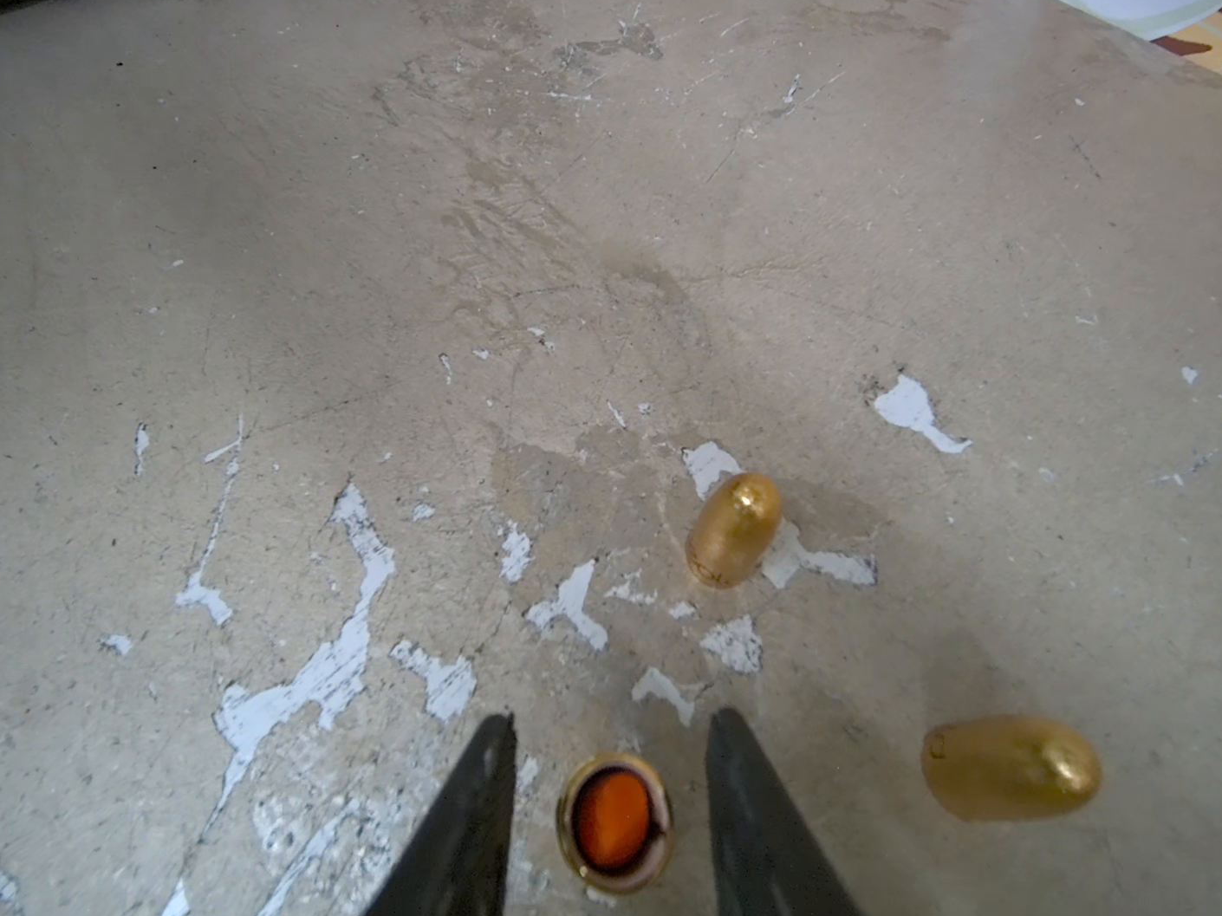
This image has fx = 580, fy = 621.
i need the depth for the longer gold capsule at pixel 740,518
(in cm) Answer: 13.7 cm from the camera.
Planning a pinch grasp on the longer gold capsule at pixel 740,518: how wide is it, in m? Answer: It measures about 0.018 m.
